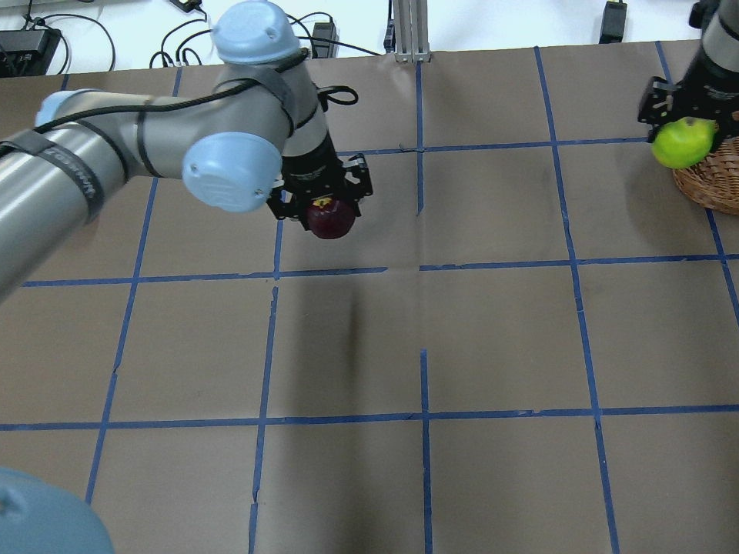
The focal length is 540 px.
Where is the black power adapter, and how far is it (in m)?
(614, 17), 1.169 m
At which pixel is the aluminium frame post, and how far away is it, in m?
(411, 17), 0.974 m
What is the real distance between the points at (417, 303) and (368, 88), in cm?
46.0
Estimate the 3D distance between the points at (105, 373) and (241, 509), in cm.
31.0
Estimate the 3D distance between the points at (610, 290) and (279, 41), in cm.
61.5
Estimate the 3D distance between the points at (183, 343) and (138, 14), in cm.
90.7
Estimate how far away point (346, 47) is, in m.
1.199
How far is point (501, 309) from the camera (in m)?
0.845
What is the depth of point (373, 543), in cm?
71.9
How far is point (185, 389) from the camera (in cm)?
82.2
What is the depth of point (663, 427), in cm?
76.3
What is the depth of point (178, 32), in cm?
124.5
